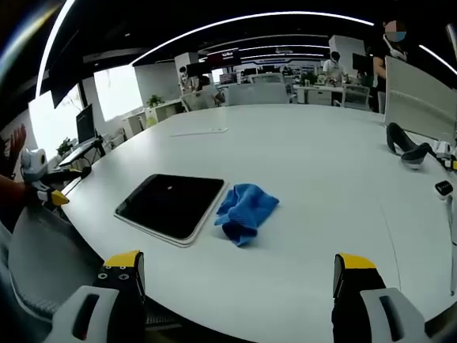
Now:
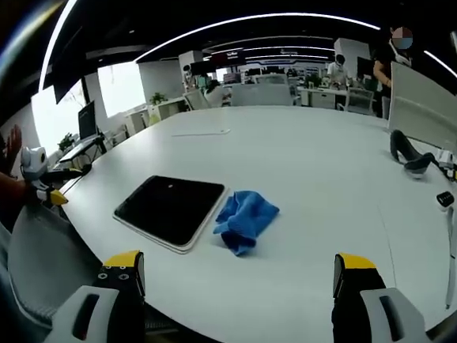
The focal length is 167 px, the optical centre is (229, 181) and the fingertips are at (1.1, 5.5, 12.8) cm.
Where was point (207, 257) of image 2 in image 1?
[208, 249]
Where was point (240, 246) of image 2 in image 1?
[242, 236]
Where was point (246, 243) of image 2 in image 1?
[247, 234]
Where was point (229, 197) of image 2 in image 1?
[229, 191]
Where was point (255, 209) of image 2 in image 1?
[255, 201]
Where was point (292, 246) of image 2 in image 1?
[293, 236]
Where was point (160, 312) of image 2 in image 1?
[164, 306]
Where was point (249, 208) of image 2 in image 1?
[249, 200]
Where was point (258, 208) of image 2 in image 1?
[258, 200]
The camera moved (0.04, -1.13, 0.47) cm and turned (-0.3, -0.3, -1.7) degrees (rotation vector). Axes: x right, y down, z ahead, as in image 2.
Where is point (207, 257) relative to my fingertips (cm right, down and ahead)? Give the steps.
In image 1: (208, 249)
Lens distortion: small
Corrected for the turn = (208, 249) rotated by (0.3, 0.3, 1.7) degrees = (207, 247)
Parallax in y = 247 - 257 = -10 px
Pixels from centre = 247 - 181 = 66 px
Depth = (focal length * move down - pixels from centre * move ahead) / parallax = (167 * (-1.13) - 66 * 0.47) / (-10) = (-188.71 - 31.02) / (-10) = -219.73 / (-10) = 22.0 cm
Right of the camera ~ -3.2 cm
Down from the camera ~ 10.9 cm
Offset = (right, down, depth) - fingertips = (-3.2, 10.9, 22.0) - (1.1, 5.5, 12.8) = (-4.3, 5.4, 9.2) cm
Would the fingertips close on that exact spot? no
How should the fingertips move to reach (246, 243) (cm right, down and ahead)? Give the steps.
In image 1: (247, 234)
Lens distortion: small
Corrected for the turn = (247, 234) rotated by (0.3, 0.3, 1.7) degrees = (246, 234)
Parallax in y = 234 - 243 = -9 px, too small to triangulate
Depth ~ 20.6 cm
Right of the camera ~ 2.1 cm
Down from the camera ~ 8.1 cm
Offset = (right, down, depth) - fingertips = (2.1, 8.1, 20.6) - (1.1, 5.5, 12.8) = (1.0, 2.6, 7.8) cm
Would the fingertips close on that exact spot? no
